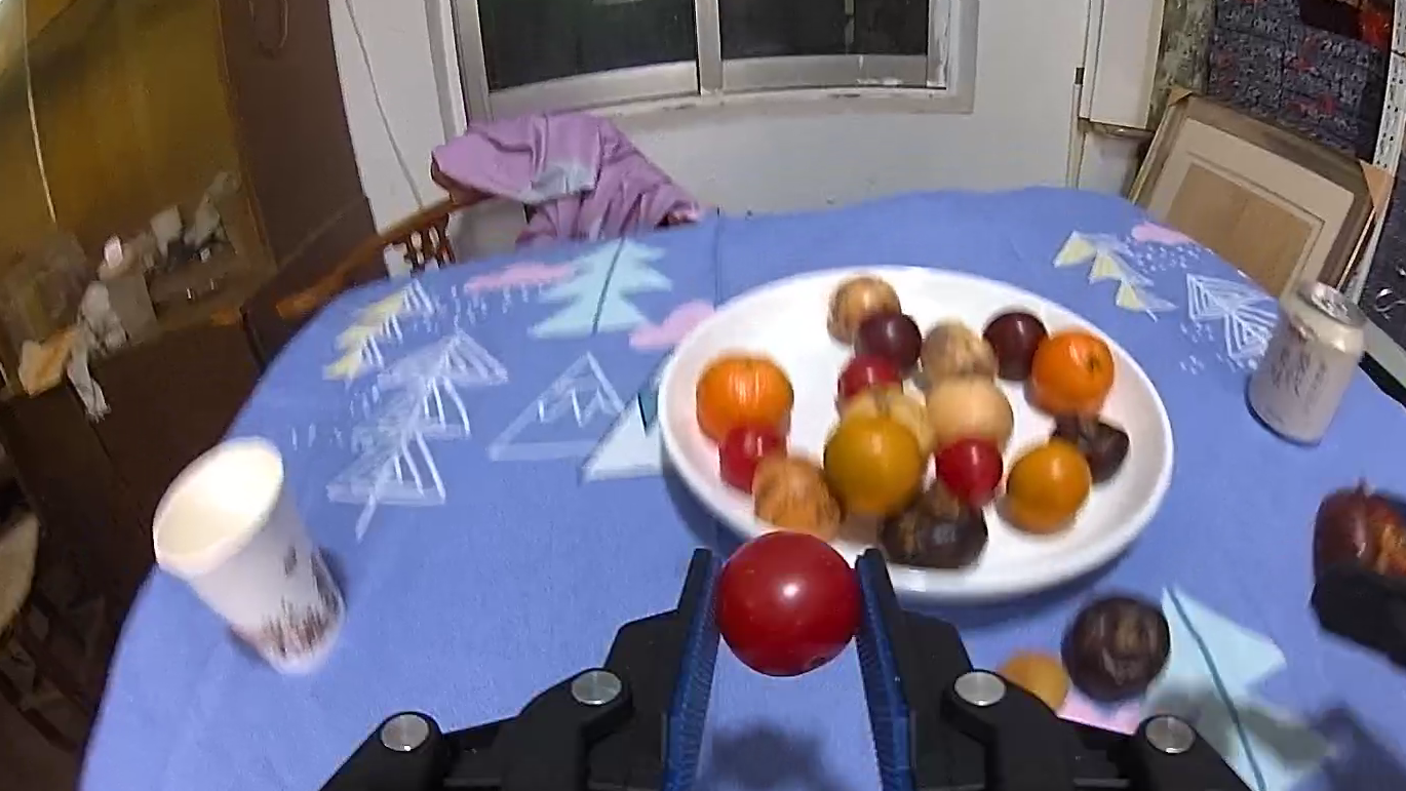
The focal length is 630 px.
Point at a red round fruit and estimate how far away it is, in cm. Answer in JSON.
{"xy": [790, 601], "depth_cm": 10.7}
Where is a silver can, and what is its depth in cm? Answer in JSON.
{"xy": [1305, 376], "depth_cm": 28.2}
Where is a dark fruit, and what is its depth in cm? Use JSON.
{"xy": [1116, 647], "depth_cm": 19.6}
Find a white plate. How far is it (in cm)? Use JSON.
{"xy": [1124, 519], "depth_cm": 23.4}
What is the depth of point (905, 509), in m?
0.239
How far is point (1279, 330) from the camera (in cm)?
30.0
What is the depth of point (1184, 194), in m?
1.190
